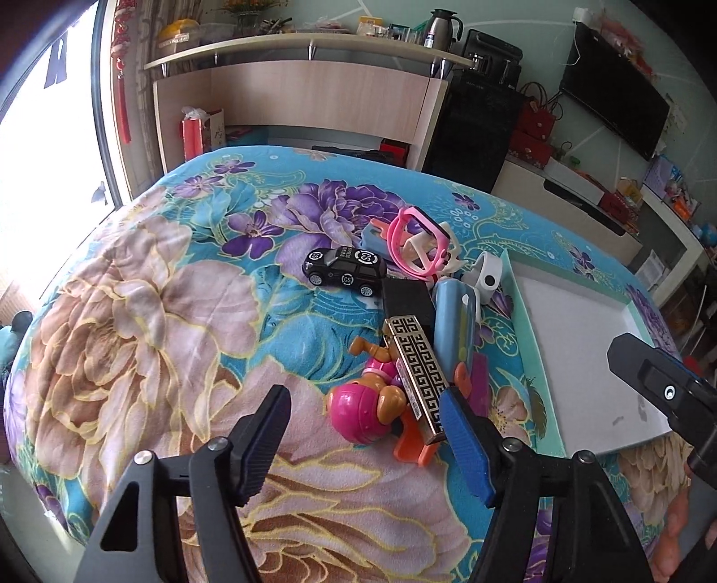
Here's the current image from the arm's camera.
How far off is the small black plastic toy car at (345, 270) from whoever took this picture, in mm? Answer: 223
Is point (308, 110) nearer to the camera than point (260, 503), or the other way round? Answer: point (260, 503)
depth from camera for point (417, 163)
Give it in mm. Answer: 936
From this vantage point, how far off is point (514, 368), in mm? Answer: 214
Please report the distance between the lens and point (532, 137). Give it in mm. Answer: 1062
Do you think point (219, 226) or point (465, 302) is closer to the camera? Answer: point (465, 302)
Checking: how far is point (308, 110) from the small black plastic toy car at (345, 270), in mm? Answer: 1428
